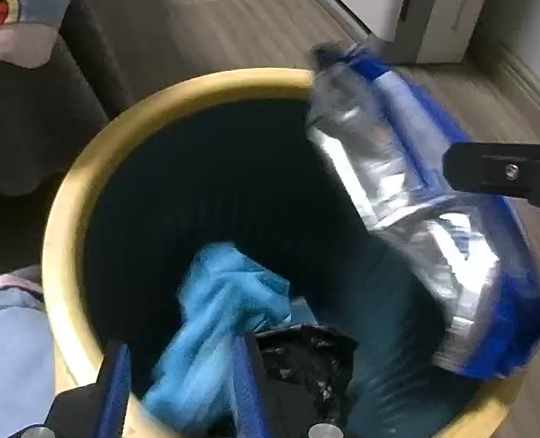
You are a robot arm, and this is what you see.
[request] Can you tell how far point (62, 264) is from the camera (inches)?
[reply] Point (62, 264) sits about 7.4 inches away.
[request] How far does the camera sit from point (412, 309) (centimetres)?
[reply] Looks like 33.2 centimetres.
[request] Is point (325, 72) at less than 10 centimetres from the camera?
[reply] No.
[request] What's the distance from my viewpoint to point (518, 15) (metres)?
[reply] It's roughly 0.734 metres from the lens.
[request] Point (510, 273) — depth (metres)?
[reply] Roughly 0.149 metres.
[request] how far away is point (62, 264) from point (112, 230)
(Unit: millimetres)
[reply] About 57 millimetres.
